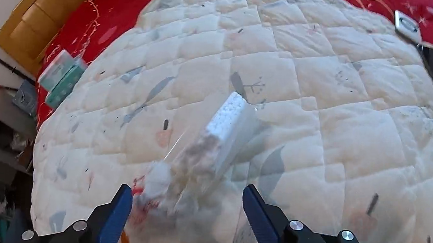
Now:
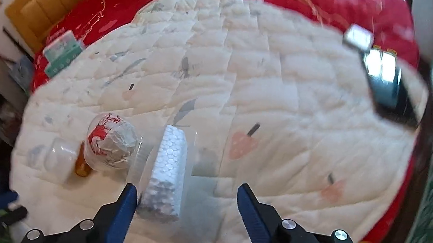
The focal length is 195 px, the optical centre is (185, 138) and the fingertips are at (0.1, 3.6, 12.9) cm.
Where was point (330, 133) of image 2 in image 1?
[429, 179]
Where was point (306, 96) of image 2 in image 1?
[405, 133]
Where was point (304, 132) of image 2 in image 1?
[412, 190]
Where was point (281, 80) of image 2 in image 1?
[371, 105]
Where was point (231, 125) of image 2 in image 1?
[344, 201]
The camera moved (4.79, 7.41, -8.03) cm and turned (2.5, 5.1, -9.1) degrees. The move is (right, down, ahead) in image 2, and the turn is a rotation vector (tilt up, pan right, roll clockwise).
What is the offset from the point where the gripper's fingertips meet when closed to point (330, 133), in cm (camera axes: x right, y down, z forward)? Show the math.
Same point in image 1: (429, 179)
Lens distortion: too large to triangulate
Depth ≈ 14.6 cm
Right of the camera ≈ 13.7 cm
Down from the camera ≈ -0.4 cm
From the fingertips = (right, down, depth) - fingertips = (13.7, -0.4, 14.6) - (0.1, 3.6, 12.9) = (13.6, -4.0, 1.7) cm
Between the fingers? no
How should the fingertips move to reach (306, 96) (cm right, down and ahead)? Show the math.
Same point in image 1: (405, 133)
Lens distortion: too large to triangulate
Depth ≈ 17.9 cm
Right of the camera ≈ 13.2 cm
Down from the camera ≈ -4.5 cm
From the fingertips = (right, down, depth) - fingertips = (13.2, -4.5, 17.9) - (0.1, 3.6, 12.9) = (13.1, -8.1, 5.0) cm
Between the fingers? no
